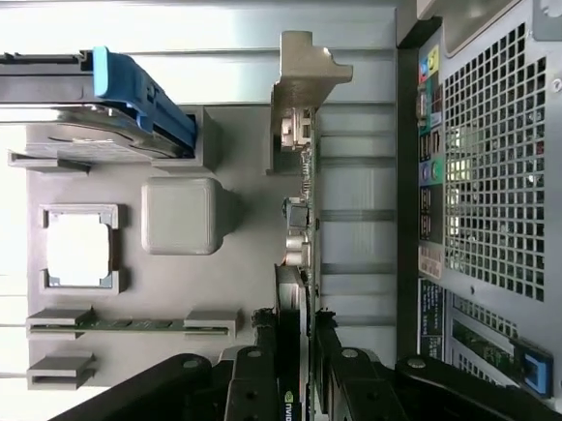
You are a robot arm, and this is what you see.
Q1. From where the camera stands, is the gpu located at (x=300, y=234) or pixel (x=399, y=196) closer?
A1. the gpu located at (x=300, y=234)

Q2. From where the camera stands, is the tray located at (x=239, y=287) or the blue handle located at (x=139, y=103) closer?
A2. the blue handle

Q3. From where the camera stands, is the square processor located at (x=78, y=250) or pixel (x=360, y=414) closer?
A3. pixel (x=360, y=414)

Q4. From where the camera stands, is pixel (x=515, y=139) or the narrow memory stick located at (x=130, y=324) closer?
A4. pixel (x=515, y=139)

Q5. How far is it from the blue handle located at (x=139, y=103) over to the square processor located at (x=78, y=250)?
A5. roughly 6.5 in

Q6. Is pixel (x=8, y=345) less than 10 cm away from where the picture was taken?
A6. no

